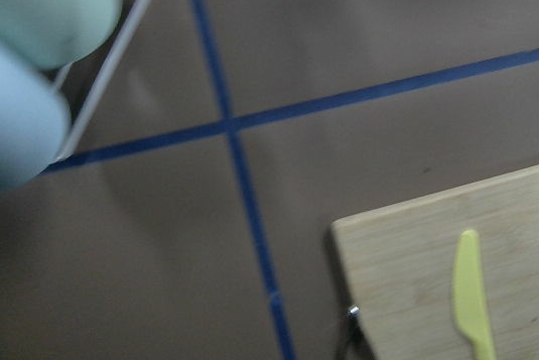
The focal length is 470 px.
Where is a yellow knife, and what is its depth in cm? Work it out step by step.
Location: (470, 315)
Edges: (452, 299), (484, 294)
Size in the image = sqrt((484 - 452)^2 + (299 - 294)^2) = 32 px
Actual size ≈ 2.3 cm
Depth = focal length * actual size / size in the image = 470 * 2.3 / 32 = 33.8 cm
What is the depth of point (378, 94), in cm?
35.1
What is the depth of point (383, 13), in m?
0.350
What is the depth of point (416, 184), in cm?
35.1
